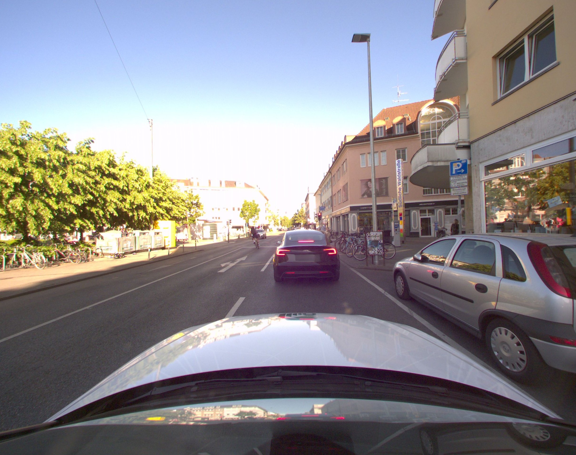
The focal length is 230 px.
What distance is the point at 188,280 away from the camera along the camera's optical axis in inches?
279

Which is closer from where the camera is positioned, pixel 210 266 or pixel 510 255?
pixel 510 255

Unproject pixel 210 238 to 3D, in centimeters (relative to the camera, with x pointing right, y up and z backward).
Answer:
(-1239, -182, -3736)

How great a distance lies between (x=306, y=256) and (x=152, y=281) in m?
5.01

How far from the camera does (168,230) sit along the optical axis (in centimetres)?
1992

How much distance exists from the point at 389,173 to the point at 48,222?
27.4m

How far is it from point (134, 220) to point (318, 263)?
17.1 m

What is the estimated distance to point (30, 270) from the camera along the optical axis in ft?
33.6

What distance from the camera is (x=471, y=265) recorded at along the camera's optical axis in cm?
299

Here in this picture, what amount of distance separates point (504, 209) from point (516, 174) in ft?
4.22

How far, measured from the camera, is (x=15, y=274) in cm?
944

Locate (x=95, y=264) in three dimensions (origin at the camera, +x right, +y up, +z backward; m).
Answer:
(-9.59, -1.83, -11.71)

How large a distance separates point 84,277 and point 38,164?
749 cm

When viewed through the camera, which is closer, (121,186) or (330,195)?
(121,186)

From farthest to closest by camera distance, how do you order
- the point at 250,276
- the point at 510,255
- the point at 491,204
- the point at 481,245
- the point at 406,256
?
1. the point at 491,204
2. the point at 250,276
3. the point at 406,256
4. the point at 481,245
5. the point at 510,255

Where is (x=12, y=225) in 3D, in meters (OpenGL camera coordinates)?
(-12.06, 0.07, -10.39)

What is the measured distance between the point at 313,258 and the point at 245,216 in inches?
1603

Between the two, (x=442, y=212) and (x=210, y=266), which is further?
(x=442, y=212)

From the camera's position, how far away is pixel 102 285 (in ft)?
23.4

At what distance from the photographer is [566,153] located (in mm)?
5380

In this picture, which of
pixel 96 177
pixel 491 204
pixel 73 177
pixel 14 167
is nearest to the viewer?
pixel 491 204

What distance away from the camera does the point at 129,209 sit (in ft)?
54.6

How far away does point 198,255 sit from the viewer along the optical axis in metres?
14.9
